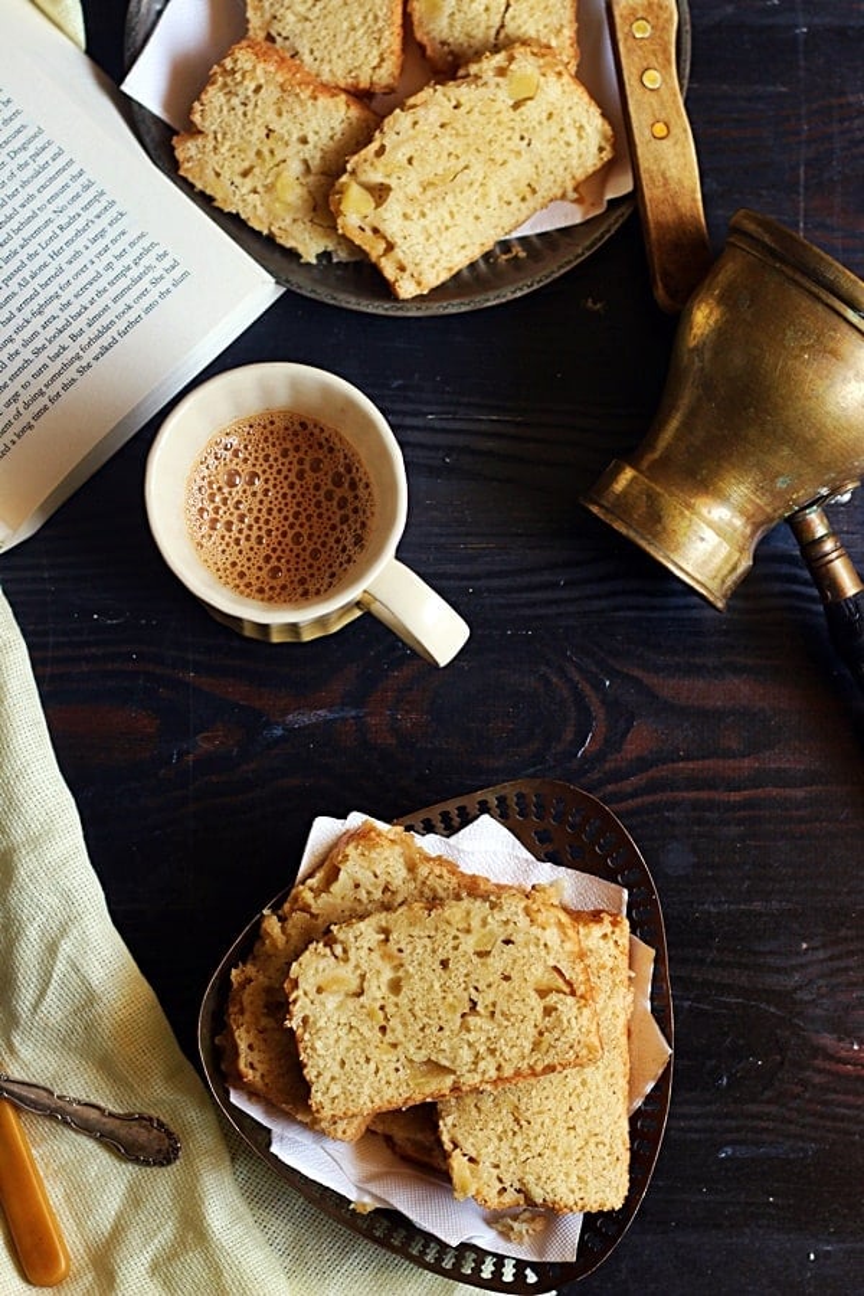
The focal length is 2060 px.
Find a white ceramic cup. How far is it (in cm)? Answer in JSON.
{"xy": [378, 555], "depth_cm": 67.9}
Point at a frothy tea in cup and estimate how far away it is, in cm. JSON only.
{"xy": [280, 507], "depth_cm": 71.4}
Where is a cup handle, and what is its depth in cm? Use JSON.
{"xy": [415, 614], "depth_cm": 68.2}
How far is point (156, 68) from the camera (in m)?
0.718
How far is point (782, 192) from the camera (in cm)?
75.3
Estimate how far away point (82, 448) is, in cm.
72.7
